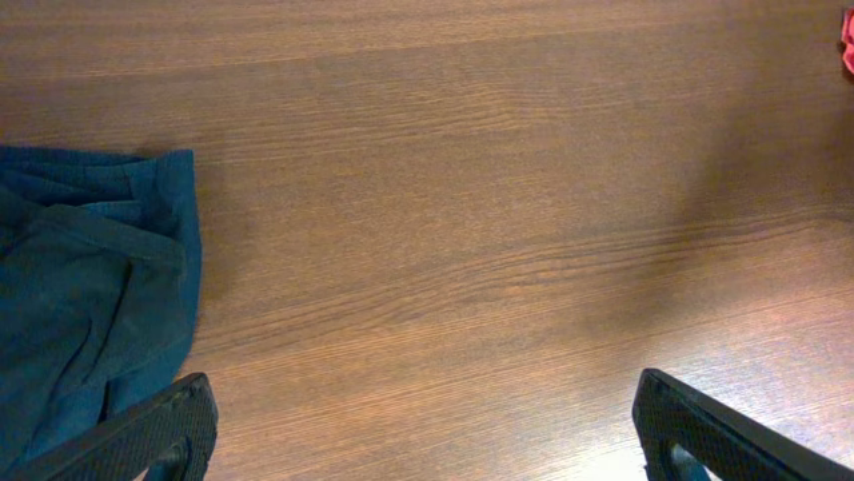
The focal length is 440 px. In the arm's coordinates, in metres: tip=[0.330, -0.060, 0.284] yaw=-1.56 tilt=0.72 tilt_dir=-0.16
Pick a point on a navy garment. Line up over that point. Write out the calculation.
Navy garment: pixel (99, 218)
Spot straight below the gripper: (375, 361)
Error right in the picture: about -0.204 m
Error up in the picture: about 0.097 m
Picture right, in the arm's axes = (cos(yaw), sin(yaw)) = (cos(-1.56), sin(-1.56)) = (0.011, -1.000)
Picture up, in the arm's axes = (-sin(yaw), cos(yaw)) = (1.000, 0.011)
Move = error right * picture right + error up * picture up = -0.204 * (0.011, -1.000) + 0.097 * (1.000, 0.011) = (0.095, 0.205) m
Target = tip + move = (0.330, -0.060) + (0.095, 0.205) = (0.425, 0.145) m
Distance to move = sqrt(0.095^2 + 0.205^2) = 0.226 m
Lined up already (within 0.02 m)? 0.226 >= 0.02, so no
